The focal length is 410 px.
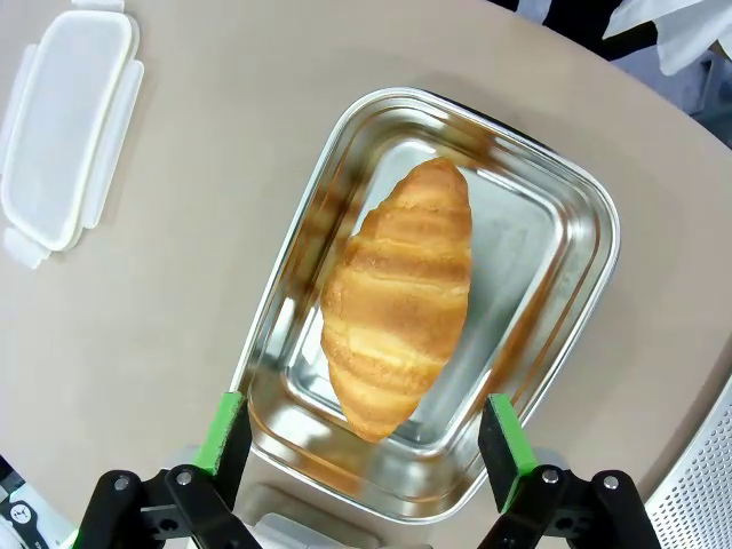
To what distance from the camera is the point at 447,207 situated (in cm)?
17.9

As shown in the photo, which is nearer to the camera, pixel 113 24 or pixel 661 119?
pixel 661 119

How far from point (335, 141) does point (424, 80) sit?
0.249 ft

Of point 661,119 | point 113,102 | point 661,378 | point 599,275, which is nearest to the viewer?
point 599,275

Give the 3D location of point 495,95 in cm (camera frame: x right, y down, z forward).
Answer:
(6.6, -9.7, 19.3)

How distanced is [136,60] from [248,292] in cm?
17.9

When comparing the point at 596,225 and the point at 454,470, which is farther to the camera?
the point at 454,470

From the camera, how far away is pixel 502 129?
0.476 ft

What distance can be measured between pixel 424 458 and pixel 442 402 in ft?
0.120

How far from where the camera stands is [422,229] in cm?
17.8

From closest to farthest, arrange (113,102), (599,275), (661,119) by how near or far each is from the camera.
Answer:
1. (599,275)
2. (661,119)
3. (113,102)

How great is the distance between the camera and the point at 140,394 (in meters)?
0.270

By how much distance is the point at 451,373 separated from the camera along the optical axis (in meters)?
0.223

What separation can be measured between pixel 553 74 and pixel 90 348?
1.196ft

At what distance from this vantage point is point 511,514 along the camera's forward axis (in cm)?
7.9

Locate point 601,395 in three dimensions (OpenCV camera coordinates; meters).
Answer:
(0.137, 0.066, 0.211)

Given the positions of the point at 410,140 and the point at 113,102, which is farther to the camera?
the point at 113,102

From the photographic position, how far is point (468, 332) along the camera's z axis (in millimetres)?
217

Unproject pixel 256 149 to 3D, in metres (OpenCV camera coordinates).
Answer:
(-0.062, -0.075, 0.220)

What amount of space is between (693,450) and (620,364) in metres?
0.101

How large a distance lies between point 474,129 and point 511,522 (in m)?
0.139

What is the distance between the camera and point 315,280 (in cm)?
22.2

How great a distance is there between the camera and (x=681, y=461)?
203 millimetres
